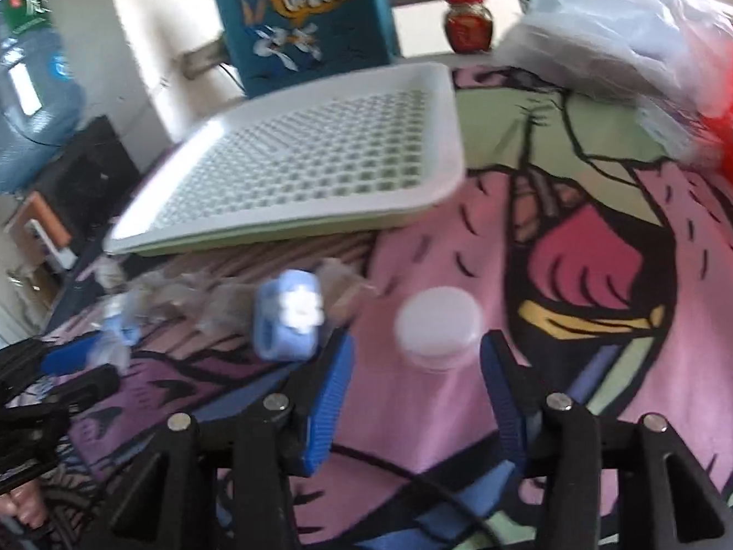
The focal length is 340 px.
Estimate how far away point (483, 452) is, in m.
0.11
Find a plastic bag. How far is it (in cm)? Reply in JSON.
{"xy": [612, 25], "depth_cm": 26.3}
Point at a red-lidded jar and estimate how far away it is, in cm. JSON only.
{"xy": [468, 20], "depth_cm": 42.6}
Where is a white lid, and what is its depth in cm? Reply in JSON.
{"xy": [437, 328], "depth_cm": 13.8}
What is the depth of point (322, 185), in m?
0.24
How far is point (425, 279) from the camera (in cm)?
17.3
